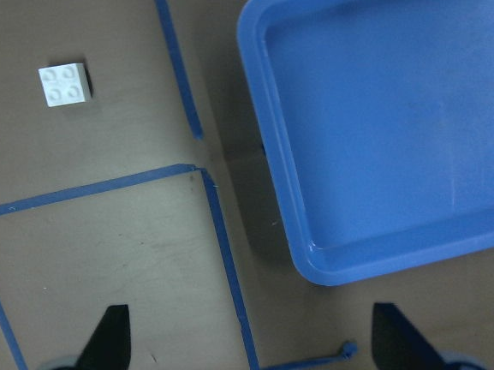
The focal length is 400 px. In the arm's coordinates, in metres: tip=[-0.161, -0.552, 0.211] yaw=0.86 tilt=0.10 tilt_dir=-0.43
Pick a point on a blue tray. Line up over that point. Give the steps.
Blue tray: at (367, 55)
Spot straight below the gripper: (230, 177)
Error right in the image ≈ 0.124 m
Error up in the image ≈ 0.109 m
Image right, in the arm's axes = (cos(yaw), sin(yaw)) = (cos(0.86), sin(0.86)) = (0.652, 0.758)
Image up, in the arm's axes = (-sin(yaw), cos(yaw)) = (-0.758, 0.652)
Move = error right × image right + error up × image up = 0.124 × (0.652, 0.758) + 0.109 × (-0.758, 0.652) = (-0.002, 0.165) m
New position = tip + move = (-0.161, -0.552) + (-0.002, 0.165) = (-0.163, -0.387) m
Length of the move = √((-0.002)² + 0.165²) = 0.165 m
Already lined up (within 0.02 m)? 0.165 ≥ 0.02, so no
